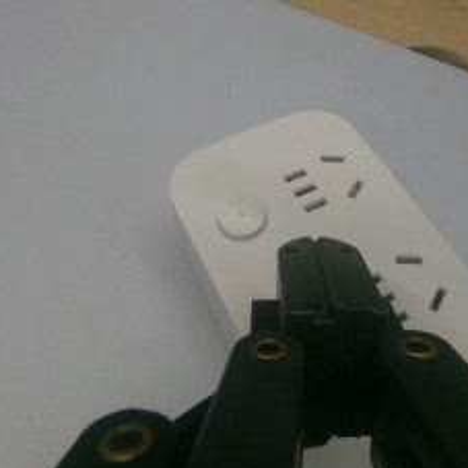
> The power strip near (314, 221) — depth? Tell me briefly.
Close to 13.4 centimetres.
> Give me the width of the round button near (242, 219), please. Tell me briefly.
Best guess: 1.4 centimetres.
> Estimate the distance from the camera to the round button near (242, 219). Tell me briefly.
I'd estimate 13.2 centimetres.
